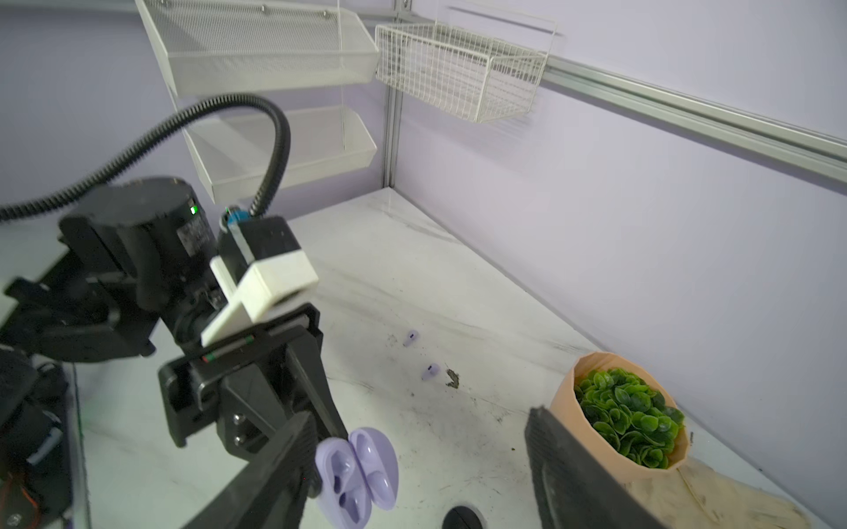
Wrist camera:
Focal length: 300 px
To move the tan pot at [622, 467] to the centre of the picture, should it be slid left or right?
Left.
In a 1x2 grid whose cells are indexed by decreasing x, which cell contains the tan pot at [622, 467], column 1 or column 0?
Column 0.
